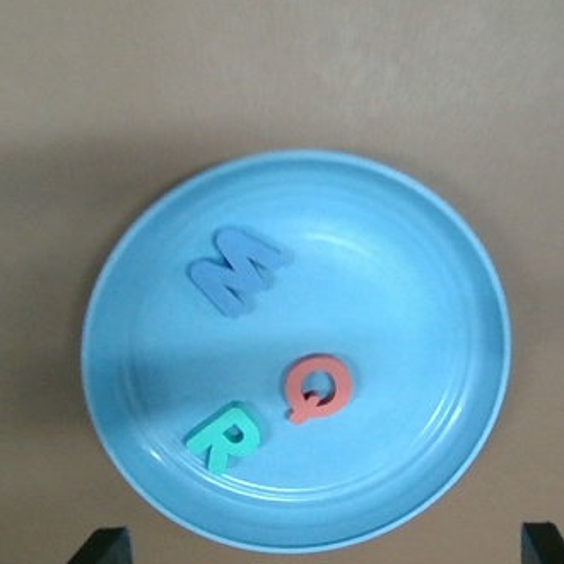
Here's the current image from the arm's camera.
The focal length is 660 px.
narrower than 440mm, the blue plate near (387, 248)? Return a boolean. true
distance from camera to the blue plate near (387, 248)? 317mm
